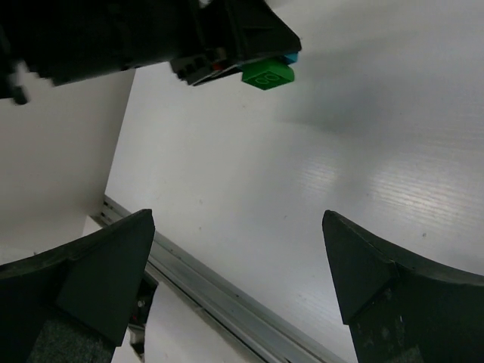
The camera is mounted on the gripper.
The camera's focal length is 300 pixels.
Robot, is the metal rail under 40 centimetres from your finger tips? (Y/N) Y
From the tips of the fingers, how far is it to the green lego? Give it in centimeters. 17.5
